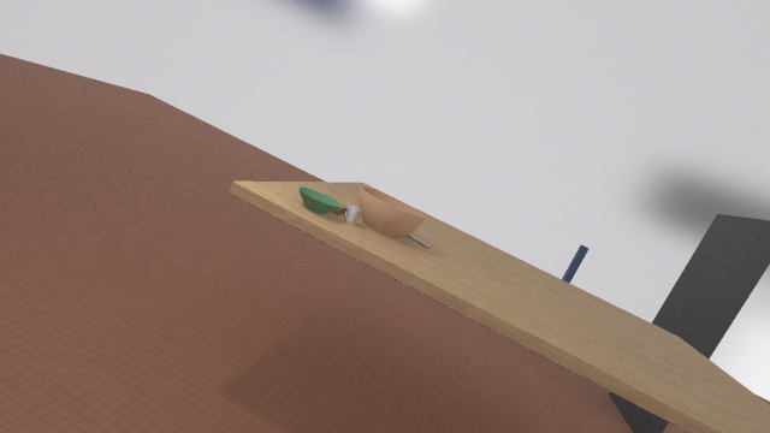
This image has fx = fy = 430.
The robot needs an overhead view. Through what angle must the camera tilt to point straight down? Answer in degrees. approx. 81°
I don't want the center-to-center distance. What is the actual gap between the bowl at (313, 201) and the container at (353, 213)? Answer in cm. approx. 2 centimeters
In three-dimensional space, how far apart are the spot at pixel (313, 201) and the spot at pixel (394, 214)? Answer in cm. approx. 20 centimeters
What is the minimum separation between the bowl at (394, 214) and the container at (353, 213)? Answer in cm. approx. 2 centimeters
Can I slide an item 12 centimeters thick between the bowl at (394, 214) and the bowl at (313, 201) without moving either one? no
